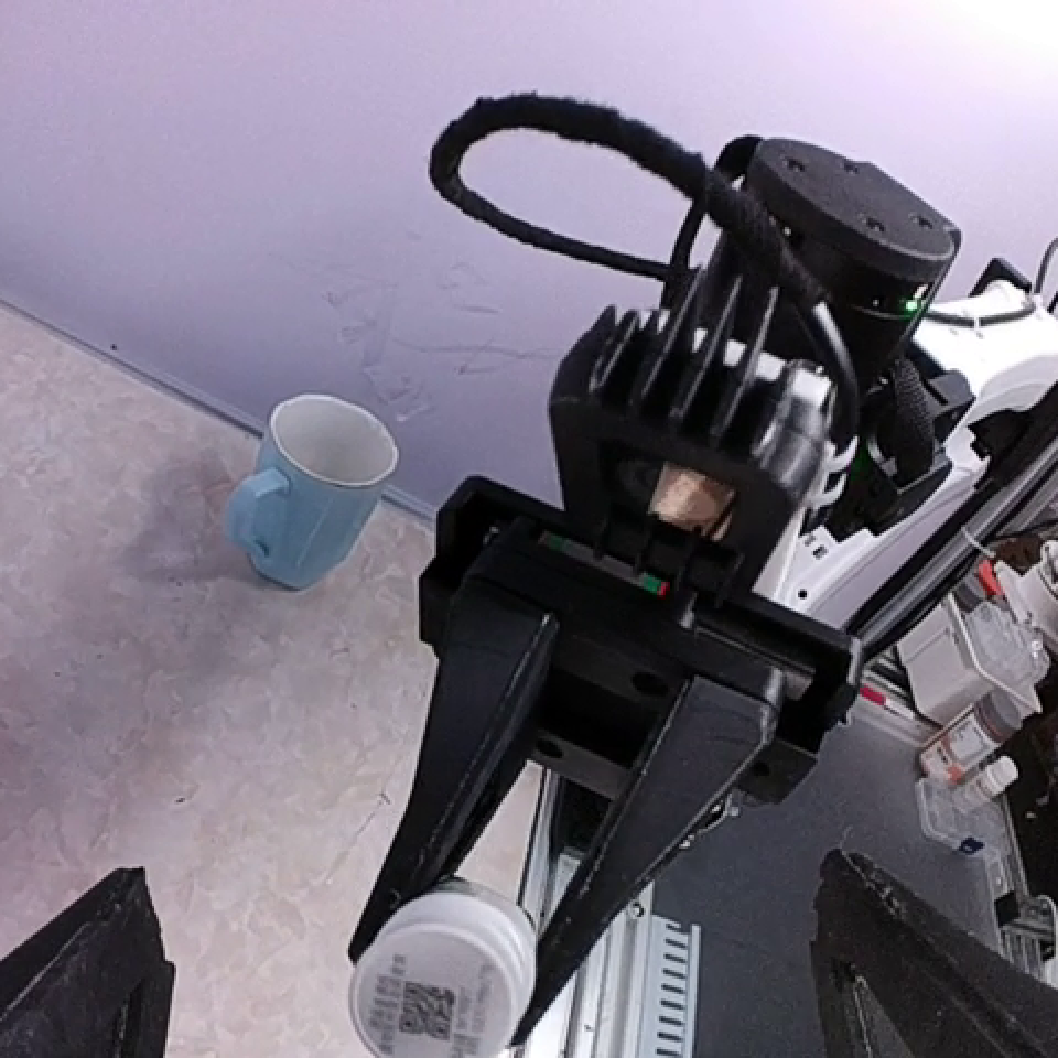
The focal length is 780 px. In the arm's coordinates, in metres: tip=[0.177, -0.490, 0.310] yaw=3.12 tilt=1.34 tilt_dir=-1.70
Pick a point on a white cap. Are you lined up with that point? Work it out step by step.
White cap: at (444, 981)
Spot straight below the gripper: (454, 940)
Gap right in the image ~ -0.001 m
Gap up in the image ~ -0.005 m
Image right, in the arm's axes = (cos(yaw), sin(yaw)) = (cos(3.12), sin(3.12)) = (-1.000, 0.022)
Image up, in the arm's axes = (-sin(yaw), cos(yaw)) = (-0.022, -1.000)
Move = gap right * image right + gap up * image up = -0.001 * (-1.000, 0.022) + (-0.005) * (-0.022, -1.000) = (0.001, 0.005) m
Goal = tip + move = (0.177, -0.490) + (0.001, 0.005) = (0.178, -0.485) m
Distance to move = sqrt(0.001**2 + 0.005**2) = 0.005 m
Lined up (within 0.02 m)? 0.005 < 0.02, so yes
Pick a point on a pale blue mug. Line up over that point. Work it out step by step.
Pale blue mug: at (322, 490)
Spot straight below the gripper: (454, 940)
Gap right in the image ~ -0.011 m
Gap up in the image ~ 0.311 m
Image right, in the arm's axes = (cos(yaw), sin(yaw)) = (cos(3.12), sin(3.12)) = (-1.000, 0.022)
Image up, in the arm's axes = (-sin(yaw), cos(yaw)) = (-0.022, -1.000)
Move = gap right * image right + gap up * image up = -0.011 * (-1.000, 0.022) + 0.311 * (-0.022, -1.000) = (0.004, -0.311) m
Goal = tip + move = (0.177, -0.490) + (0.004, -0.311) = (0.181, -0.801) m
Distance to move = sqrt(0.004**2 + (-0.311)**2) = 0.311 m
Lined up already (within 0.02 m)? 0.311 >= 0.02, so no
